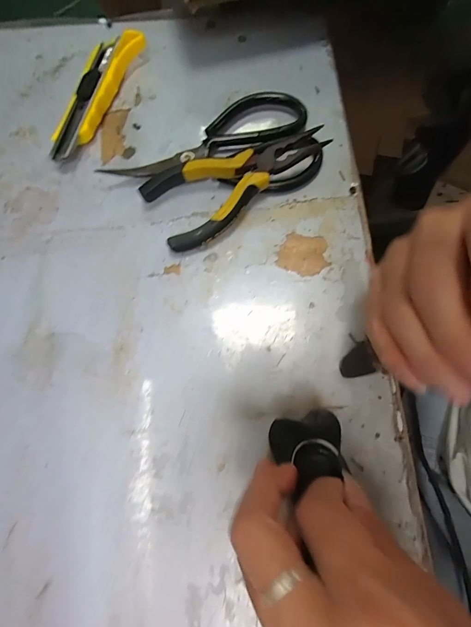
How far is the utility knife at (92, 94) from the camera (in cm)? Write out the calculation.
Edges: (130, 29), (55, 160)
True size parallel to the image plane ~ 14.2 cm
Size in the image = sqrt((130 - 55)**2 + (160 - 29)**2) = 151 px
Focal length ~ 310 px
Depth = focal length * true size / size in the image = 310 * 14.2 / 151 = 29.2 cm
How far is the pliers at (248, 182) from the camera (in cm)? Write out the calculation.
Edges: (167, 240), (321, 158)
True size parallel to the image plane ~ 14.7 cm
Size in the image = sqrt((321 - 167)**2 + (240 - 158)**2) = 174 px
Depth = focal length * true size / size in the image = 310 * 14.7 / 174 = 26.2 cm
